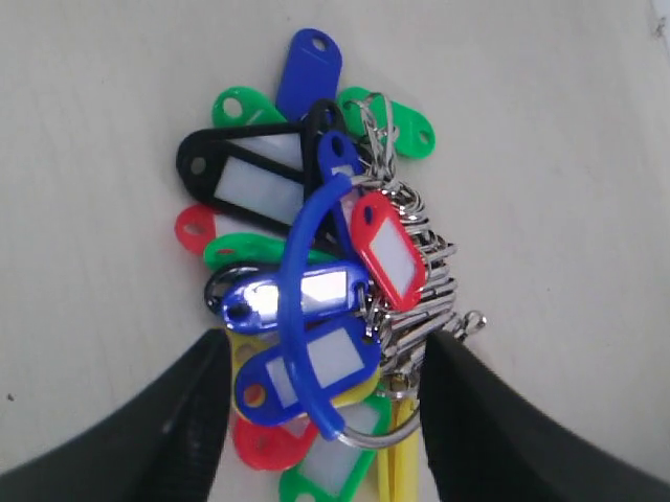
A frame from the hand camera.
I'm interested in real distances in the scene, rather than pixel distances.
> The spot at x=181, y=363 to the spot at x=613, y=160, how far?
25.4cm
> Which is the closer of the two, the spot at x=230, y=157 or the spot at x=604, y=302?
the spot at x=230, y=157
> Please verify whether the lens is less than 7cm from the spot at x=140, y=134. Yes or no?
no
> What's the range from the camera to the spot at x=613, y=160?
27.1cm
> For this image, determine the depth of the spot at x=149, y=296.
15.5cm
